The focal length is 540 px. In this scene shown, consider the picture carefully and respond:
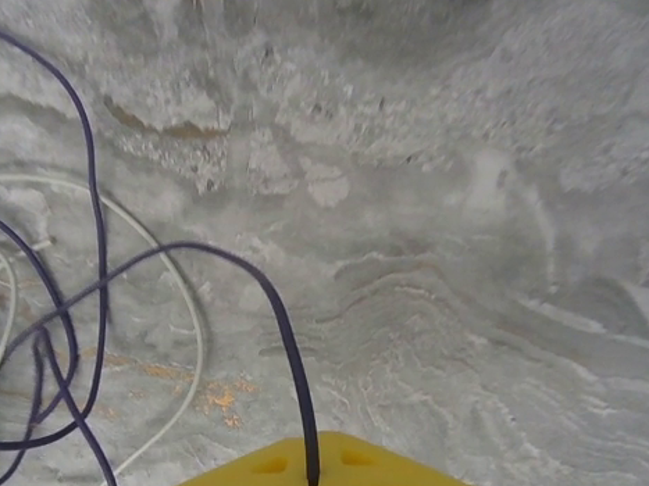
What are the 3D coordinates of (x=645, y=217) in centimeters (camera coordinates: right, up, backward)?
(8.9, 0.7, -15.3)

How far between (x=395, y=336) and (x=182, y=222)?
0.071 metres

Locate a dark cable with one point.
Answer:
(300, 396)

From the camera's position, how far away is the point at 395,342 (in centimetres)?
15.6

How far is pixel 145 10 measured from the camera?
0.538ft

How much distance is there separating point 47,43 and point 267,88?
0.071m

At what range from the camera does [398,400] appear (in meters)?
0.156

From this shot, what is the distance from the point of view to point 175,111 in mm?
162

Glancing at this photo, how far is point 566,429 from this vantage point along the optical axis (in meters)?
0.153

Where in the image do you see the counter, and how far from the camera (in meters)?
(485, 270), 0.156 meters

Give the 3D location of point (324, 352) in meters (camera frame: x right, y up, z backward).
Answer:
(0.000, -0.032, -0.157)

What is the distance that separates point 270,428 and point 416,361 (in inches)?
1.85

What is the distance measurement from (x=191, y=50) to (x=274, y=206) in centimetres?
5.3

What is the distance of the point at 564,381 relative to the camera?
0.153 metres

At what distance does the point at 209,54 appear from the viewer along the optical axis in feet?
0.533

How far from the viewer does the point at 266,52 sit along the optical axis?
161 mm
